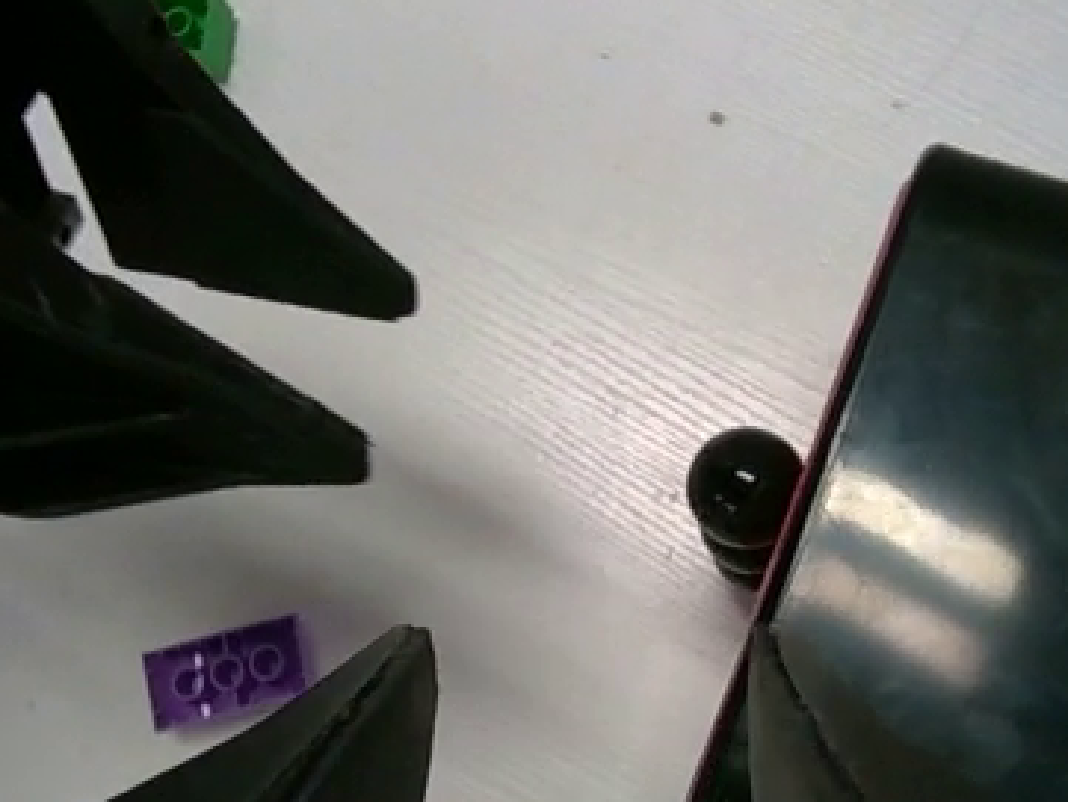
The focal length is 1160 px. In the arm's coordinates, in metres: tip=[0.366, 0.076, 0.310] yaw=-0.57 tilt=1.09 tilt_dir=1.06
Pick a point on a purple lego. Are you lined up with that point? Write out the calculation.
Purple lego: at (247, 670)
Where the gripper would land if it went straight down: (707, 723)
Gap right in the picture ≈ -0.176 m
Gap up in the picture ≈ 0.018 m
Picture right, in the arm's axes = (cos(yaw), sin(yaw)) = (cos(-0.57), sin(-0.57)) = (0.842, -0.540)
Picture up, in the arm's axes = (-sin(yaw), cos(yaw)) = (0.540, 0.842)
Move = gap right × picture right + gap up × picture up = -0.176 × (0.842, -0.540) + 0.018 × (0.540, 0.842) = (-0.138, 0.110) m
New position = tip + move = (0.366, 0.076) + (-0.138, 0.110) = (0.228, 0.186) m
Length of the move = √((-0.138)² + 0.110²) = 0.176 m
Lined up (within 0.02 m)? 0.176 ≥ 0.02, so no
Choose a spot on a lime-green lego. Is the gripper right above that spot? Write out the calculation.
Lime-green lego: at (202, 22)
Where the gripper would land if it went straight down: (707, 723)
Gap right in the picture ≈ -0.211 m
Gap up in the picture ≈ 0.288 m
Picture right, in the arm's axes = (cos(yaw), sin(yaw)) = (cos(-0.57), sin(-0.57)) = (0.842, -0.540)
Picture up, in the arm's axes = (-sin(yaw), cos(yaw)) = (0.540, 0.842)
Move = gap right × picture right + gap up × picture up = -0.211 × (0.842, -0.540) + 0.288 × (0.540, 0.842) = (-0.022, 0.356) m
New position = tip + move = (0.366, 0.076) + (-0.022, 0.356) = (0.344, 0.432) m
Length of the move = √((-0.022)² + 0.356²) = 0.357 m
Lined up (within 0.02 m)? 0.357 ≥ 0.02, so no
